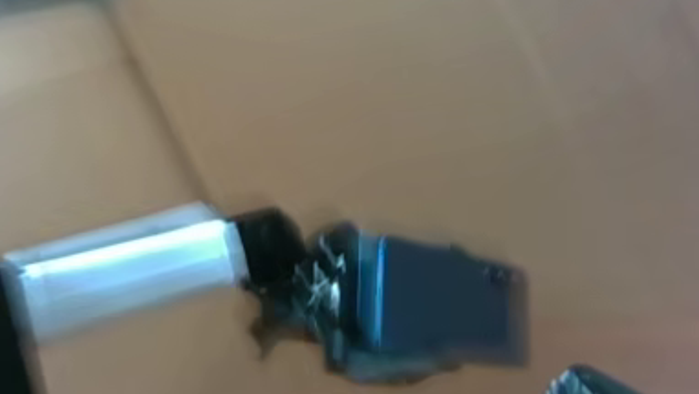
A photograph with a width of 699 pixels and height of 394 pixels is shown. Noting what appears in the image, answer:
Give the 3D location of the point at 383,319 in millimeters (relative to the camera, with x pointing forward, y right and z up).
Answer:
(414, 21, -83)

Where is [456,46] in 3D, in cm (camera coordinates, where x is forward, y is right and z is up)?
(69.5, 12.0, 17.2)

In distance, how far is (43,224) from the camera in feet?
3.113

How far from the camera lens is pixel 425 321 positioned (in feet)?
1.387

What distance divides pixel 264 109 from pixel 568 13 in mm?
470

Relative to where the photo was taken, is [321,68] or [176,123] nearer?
[321,68]

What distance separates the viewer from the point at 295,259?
1.698 feet

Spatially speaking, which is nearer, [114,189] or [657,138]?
[657,138]

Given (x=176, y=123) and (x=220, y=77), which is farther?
(x=176, y=123)

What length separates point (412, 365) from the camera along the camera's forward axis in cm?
42.4

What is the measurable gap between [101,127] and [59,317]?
0.748m

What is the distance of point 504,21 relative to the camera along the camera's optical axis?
653 mm

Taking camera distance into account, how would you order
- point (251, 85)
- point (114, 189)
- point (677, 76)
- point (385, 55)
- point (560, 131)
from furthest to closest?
1. point (114, 189)
2. point (251, 85)
3. point (385, 55)
4. point (560, 131)
5. point (677, 76)

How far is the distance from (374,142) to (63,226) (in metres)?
0.558

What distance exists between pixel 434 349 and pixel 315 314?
10.8cm

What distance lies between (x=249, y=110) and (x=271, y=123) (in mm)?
48

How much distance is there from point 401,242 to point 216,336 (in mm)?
777

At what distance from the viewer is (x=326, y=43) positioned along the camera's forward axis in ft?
2.612

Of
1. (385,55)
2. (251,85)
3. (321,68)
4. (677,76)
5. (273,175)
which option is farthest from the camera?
(273,175)

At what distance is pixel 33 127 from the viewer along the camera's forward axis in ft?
3.191

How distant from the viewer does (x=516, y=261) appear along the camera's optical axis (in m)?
0.788

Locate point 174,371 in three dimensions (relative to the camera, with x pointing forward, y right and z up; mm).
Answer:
(1050, -316, -314)

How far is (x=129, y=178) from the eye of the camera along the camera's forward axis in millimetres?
1067
